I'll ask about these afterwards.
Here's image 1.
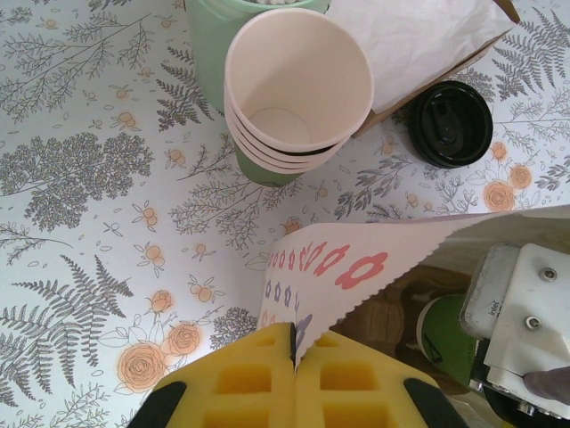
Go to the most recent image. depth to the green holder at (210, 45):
0.256 m
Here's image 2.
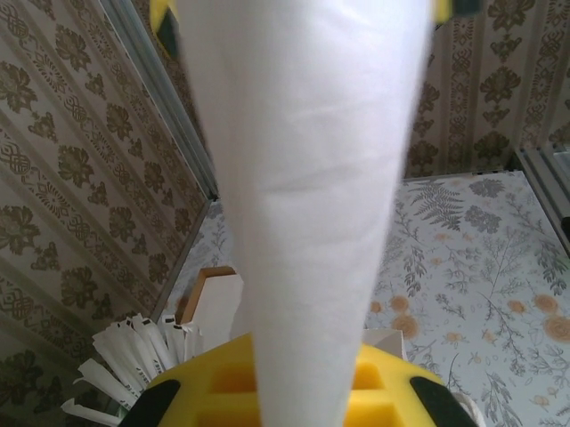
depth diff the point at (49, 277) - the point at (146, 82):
-0.235 m
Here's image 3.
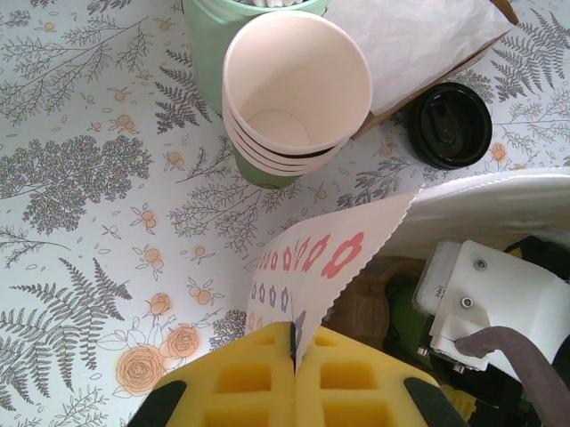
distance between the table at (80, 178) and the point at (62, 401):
0.192 m
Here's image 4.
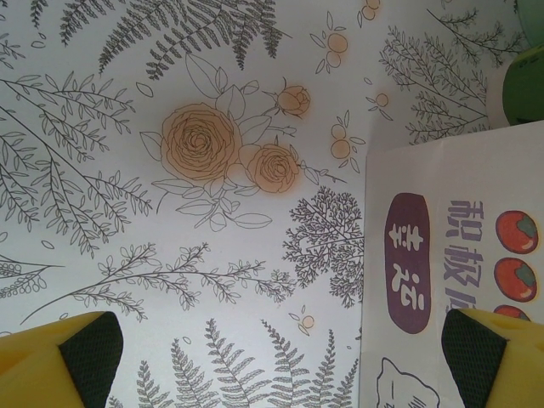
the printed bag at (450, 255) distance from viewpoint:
0.141 m
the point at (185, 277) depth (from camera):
0.169 m
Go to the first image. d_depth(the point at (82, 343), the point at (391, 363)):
0.227 m
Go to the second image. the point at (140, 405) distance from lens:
0.057 m
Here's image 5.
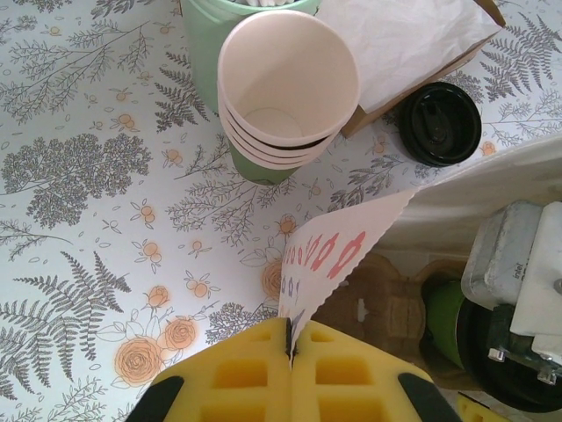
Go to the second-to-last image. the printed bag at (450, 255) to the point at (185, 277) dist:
0.125 m
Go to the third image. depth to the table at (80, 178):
0.317 m
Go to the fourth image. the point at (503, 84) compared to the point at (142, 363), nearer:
the point at (142, 363)
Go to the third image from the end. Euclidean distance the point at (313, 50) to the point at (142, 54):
0.211 m
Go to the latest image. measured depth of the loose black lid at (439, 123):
0.380 m
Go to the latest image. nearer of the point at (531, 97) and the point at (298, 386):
the point at (298, 386)
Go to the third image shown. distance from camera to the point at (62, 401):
0.287 m
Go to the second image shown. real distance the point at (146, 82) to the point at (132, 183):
0.229 m
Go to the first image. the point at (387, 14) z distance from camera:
0.355 m
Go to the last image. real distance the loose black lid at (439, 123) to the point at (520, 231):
0.281 m
